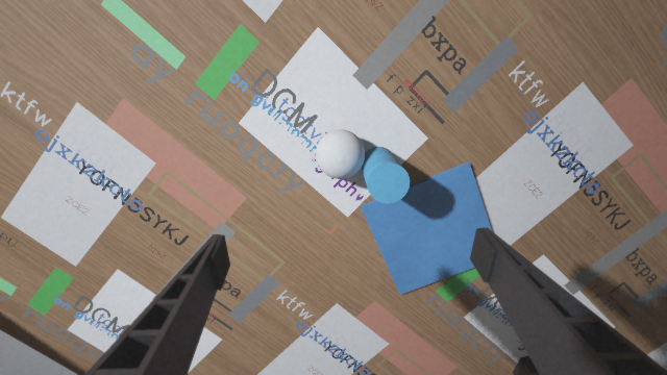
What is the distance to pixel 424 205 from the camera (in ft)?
0.975

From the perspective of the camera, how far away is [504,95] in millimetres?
271

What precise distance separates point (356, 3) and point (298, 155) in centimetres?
12.7

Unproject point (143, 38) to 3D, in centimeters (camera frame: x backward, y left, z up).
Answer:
(-25.7, 14.8, 11.7)

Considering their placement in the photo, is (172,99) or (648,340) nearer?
(172,99)

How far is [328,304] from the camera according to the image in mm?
337

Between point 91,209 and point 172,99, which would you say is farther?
point 91,209

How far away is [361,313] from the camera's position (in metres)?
0.340

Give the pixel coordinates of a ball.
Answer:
(340, 154)

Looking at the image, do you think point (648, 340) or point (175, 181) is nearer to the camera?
point (175, 181)

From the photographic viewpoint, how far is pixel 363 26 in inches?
10.02

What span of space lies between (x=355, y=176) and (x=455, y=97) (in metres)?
0.106

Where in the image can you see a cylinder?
[385,175]

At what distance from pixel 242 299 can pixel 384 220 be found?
0.165 m

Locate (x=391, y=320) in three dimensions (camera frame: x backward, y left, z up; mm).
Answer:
(-343, -60, -138)

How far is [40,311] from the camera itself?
339 millimetres

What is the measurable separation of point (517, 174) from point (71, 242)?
41.8 cm

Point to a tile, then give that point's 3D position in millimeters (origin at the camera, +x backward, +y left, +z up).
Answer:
(428, 228), at (-304, -88, -38)

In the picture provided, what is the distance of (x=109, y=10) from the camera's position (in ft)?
0.823

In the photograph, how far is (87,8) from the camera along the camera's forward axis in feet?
0.821
